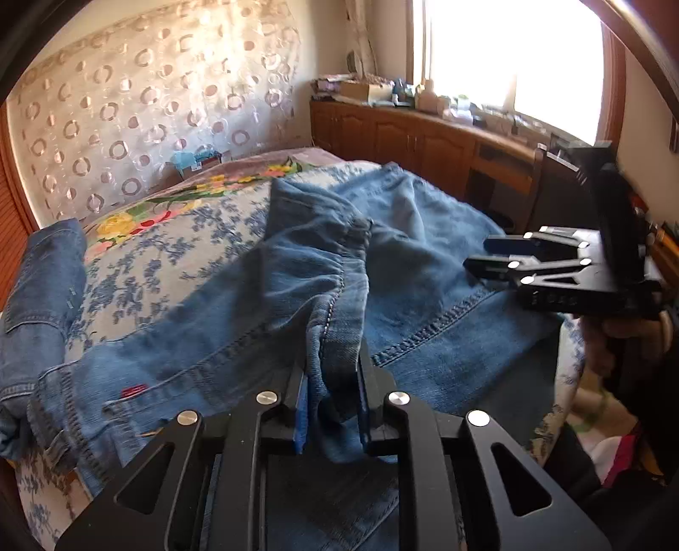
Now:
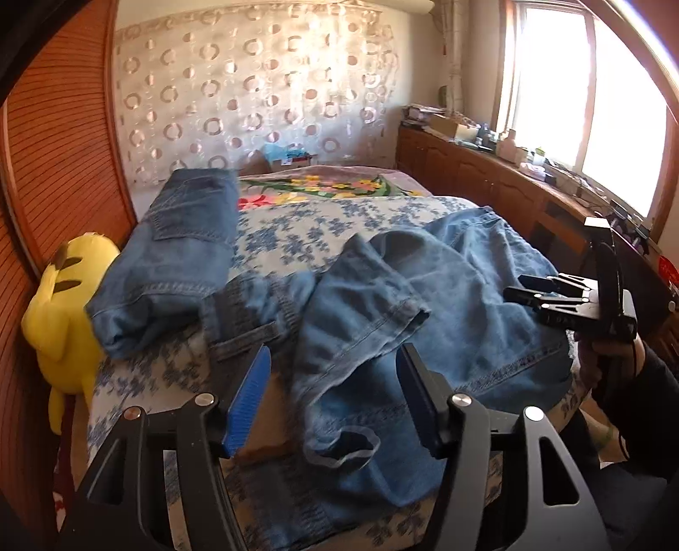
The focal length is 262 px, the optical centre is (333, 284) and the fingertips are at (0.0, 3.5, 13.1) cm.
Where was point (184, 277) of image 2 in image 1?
[20, 376]
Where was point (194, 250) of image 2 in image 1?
[25, 340]
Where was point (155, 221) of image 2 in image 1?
[7, 310]
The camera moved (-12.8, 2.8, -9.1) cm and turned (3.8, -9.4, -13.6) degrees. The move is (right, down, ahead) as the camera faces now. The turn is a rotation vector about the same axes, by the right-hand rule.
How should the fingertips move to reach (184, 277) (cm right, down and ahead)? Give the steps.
In image 1: (20, 376)
Lens distortion: too large to triangulate
Depth by eye ≈ 20.7 cm
Right of the camera ≈ -13.3 cm
Down from the camera ≈ -0.6 cm
From the fingertips = (right, down, depth) − fingertips = (-13.3, -0.6, 20.7) − (0.0, 3.5, 13.1) = (-13.3, -4.1, 7.6) cm
Between the fingers? no
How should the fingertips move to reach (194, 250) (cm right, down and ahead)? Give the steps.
In image 1: (25, 340)
Lens distortion: too large to triangulate
Depth by eye ≈ 23.2 cm
Right of the camera ≈ -13.8 cm
Down from the camera ≈ -3.4 cm
From the fingertips = (right, down, depth) − fingertips = (-13.8, -3.4, 23.2) − (0.0, 3.5, 13.1) = (-13.8, -6.9, 10.1) cm
Between the fingers? no
